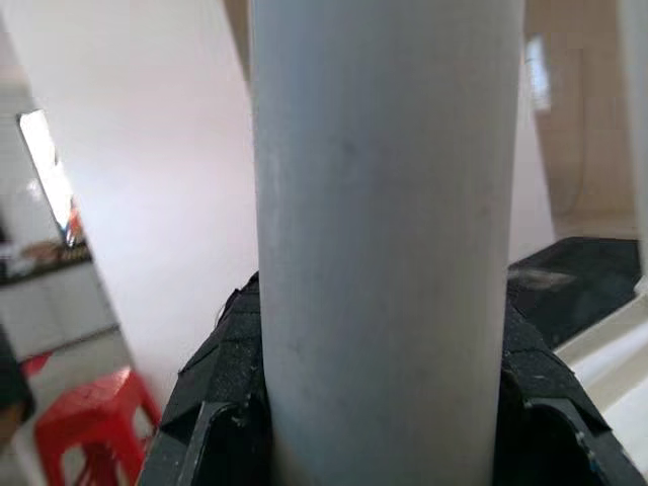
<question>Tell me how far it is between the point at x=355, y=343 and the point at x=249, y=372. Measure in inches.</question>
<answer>0.8</answer>
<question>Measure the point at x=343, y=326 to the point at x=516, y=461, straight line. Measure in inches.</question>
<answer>1.4</answer>
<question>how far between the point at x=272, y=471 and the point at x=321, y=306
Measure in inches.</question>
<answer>1.1</answer>
